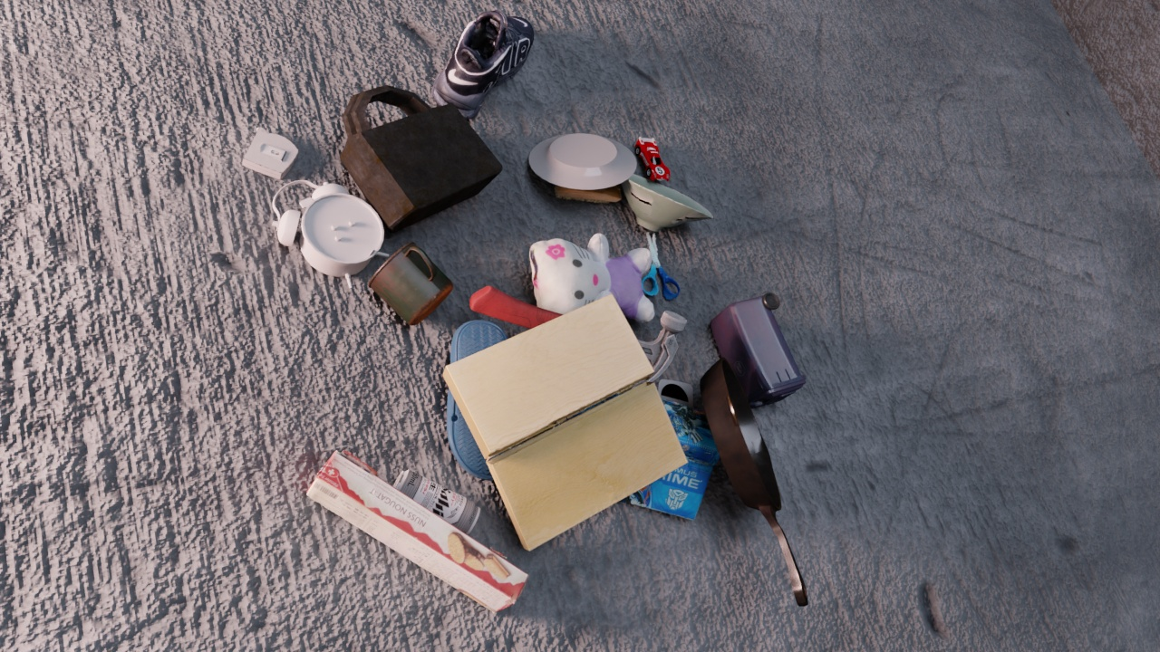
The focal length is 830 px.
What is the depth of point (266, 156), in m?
1.13
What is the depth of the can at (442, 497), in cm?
102.1
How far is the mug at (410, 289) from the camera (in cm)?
110.0
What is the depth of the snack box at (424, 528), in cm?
98.2
